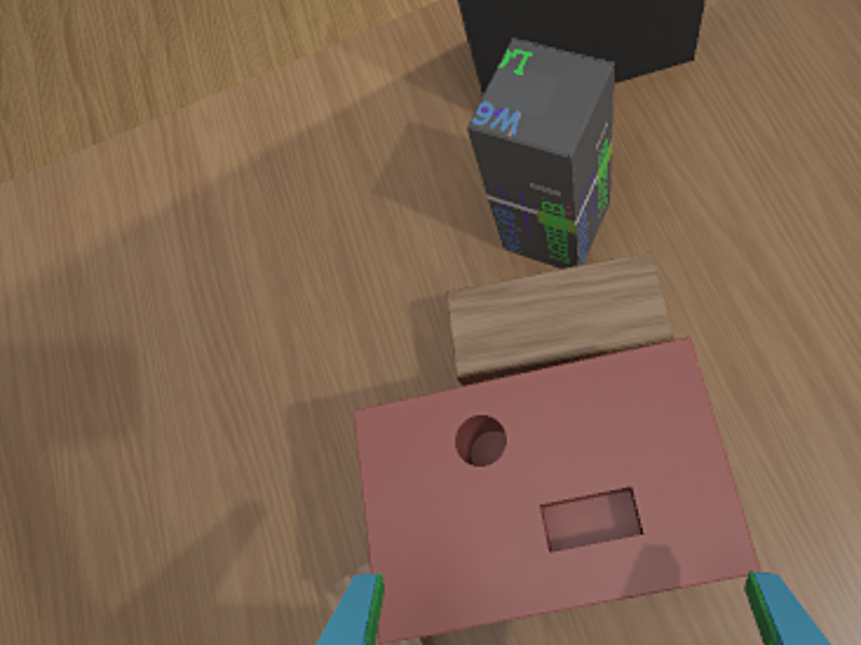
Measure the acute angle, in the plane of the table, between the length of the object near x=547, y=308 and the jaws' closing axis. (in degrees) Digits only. 8
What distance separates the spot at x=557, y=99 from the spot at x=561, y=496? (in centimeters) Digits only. 11.7
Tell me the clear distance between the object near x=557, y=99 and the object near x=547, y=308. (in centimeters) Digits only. 1.1
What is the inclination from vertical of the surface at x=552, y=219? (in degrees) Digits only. 0
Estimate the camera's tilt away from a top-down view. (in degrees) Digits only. 25
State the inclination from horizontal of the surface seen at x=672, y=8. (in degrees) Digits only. 90
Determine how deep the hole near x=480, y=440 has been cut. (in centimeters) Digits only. 2.4
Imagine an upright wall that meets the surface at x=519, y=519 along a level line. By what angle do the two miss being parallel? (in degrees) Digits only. 90
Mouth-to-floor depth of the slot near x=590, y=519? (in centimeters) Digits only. 1.1
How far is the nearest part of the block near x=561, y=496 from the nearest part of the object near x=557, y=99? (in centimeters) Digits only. 5.8
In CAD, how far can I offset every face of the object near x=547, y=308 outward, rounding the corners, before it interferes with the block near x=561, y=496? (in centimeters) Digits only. 1.3
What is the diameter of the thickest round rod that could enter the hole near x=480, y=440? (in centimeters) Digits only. 1.4
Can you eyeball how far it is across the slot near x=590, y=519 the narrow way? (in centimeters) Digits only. 1.2
